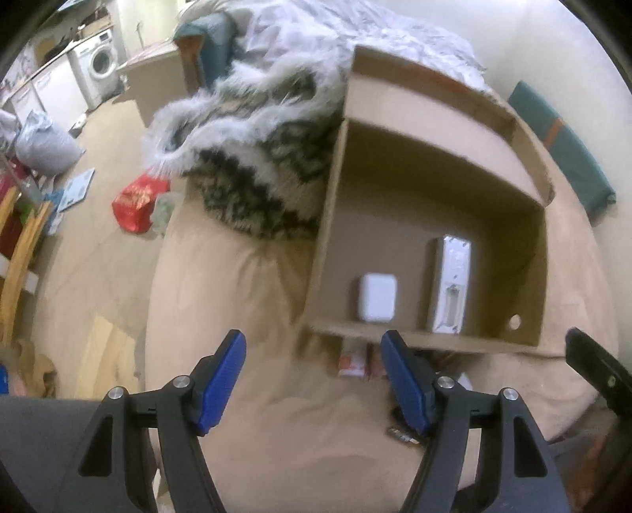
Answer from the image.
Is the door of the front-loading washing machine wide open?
No, the door of the washing machine is closed.
So which is further, the furry patterned blanket at (x=253, y=158) or the spot at (x=460, y=235)?
The spot at (x=460, y=235).
Compute the norm of the vector from the red bag at (x=136, y=201) to the spot at (x=352, y=361). Measure in cm.
93.4 cm.
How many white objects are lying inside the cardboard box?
Two white objects.
does the open cardboard box at (x=510, y=186) sit closer to the lens than the red bag at (x=136, y=201) does
Yep.
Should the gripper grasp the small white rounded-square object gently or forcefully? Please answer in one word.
Gently
